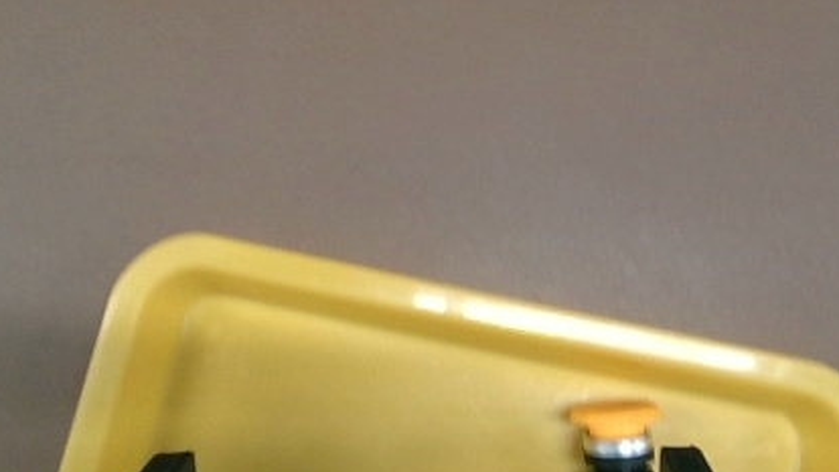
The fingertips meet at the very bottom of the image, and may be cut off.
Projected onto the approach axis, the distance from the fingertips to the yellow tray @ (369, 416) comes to 17.5 centimeters.
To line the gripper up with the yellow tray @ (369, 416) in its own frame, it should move 3.6 centimeters to the left and 6.6 centimeters down.
